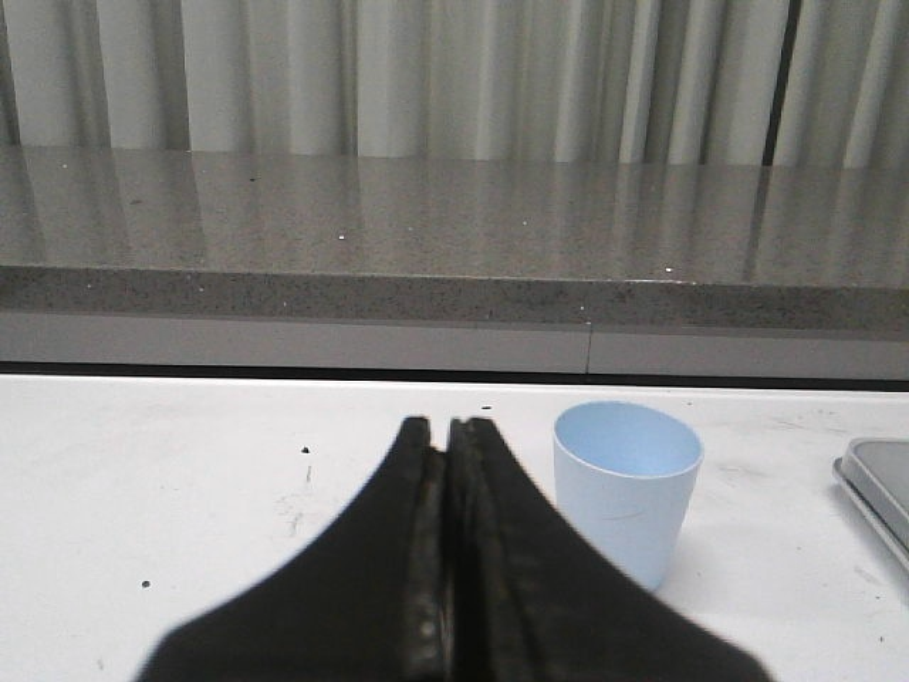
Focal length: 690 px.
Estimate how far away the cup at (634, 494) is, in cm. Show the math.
Physical span ~ 6.8 cm
Endpoints: (554, 468), (687, 511)
Span in the image = sqrt((687 - 554)**2 + (511 - 468)**2) = 140 px
Distance = focal length * physical span / span in the image = 690 * 6.8 / 140 = 33.5 cm
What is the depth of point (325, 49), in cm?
109.8
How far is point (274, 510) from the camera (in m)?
0.429
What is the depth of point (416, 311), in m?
0.580
